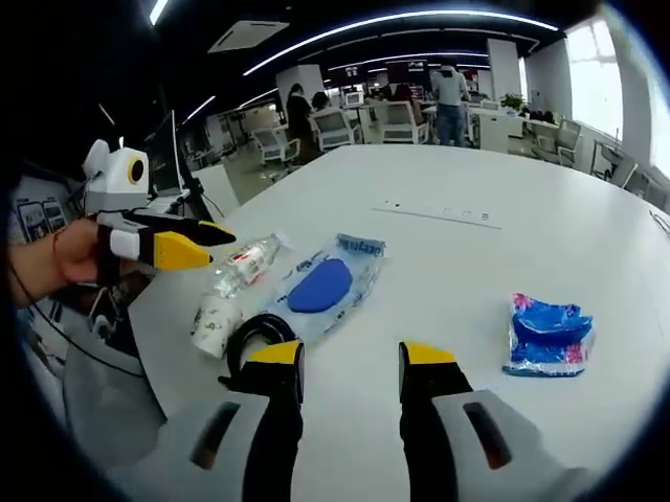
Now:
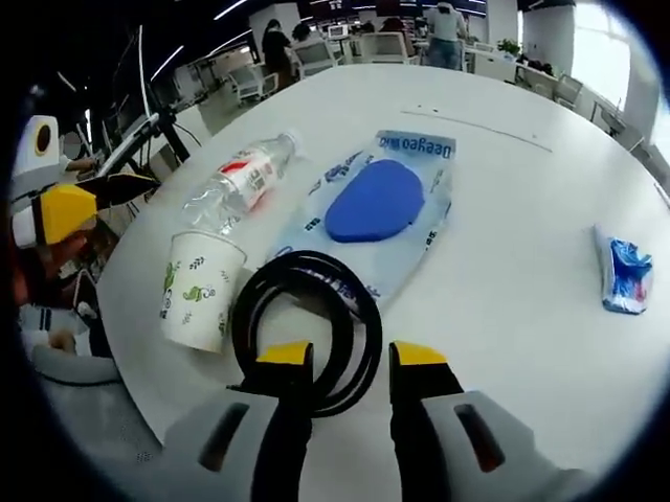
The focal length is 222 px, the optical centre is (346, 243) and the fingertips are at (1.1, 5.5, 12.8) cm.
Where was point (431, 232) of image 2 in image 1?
[342, 311]
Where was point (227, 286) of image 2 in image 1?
[229, 325]
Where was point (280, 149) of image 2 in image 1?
[269, 246]
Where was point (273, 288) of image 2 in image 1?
[253, 330]
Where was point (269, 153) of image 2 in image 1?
[263, 249]
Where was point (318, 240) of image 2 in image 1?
[282, 308]
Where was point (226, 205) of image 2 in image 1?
[235, 279]
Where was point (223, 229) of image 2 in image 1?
[231, 294]
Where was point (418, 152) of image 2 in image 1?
[358, 252]
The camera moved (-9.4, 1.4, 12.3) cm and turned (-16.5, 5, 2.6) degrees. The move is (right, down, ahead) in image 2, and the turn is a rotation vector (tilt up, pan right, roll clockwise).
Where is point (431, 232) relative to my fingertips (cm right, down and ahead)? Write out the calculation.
Match in image 1: (342, 311)
Lens distortion: small
With the camera's turn undone = (342, 311) rotated by (16.5, -5, -2.6) degrees = (325, 246)
Parallax in x = 325 − 431 = -106 px
Pixels from centre = 325 − 346 = -21 px
Depth = (focal length × move right − pixels from centre × move ahead) ÷ parallax = (222 × (-9.4) − (-21) × 12.3) ÷ (-106) = (-2086.8 − (-258.3)) ÷ (-106) = -1828.5 ÷ (-106) = 17.2 cm
Right of the camera ≈ 7.0 cm
Down from the camera ≈ -0.9 cm
Offset = (right, down, depth) − fingertips = (7.0, -0.9, 17.2) − (1.1, 5.5, 12.8) = (5.9, -6.4, 4.4) cm
If I closed now, would that point be between the fingertips? no
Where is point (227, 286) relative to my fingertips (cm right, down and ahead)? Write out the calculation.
Match in image 1: (229, 325)
Lens distortion: too large to triangulate
Estimated depth ≈ 13.9 cm
Right of the camera ≈ -8.5 cm
Down from the camera ≈ 3.0 cm
Offset = (right, down, depth) − fingertips = (-8.5, 3.0, 13.9) − (1.1, 5.5, 12.8) = (-9.6, -2.5, 1.1) cm
If I closed now, would that point be between the fingertips? no
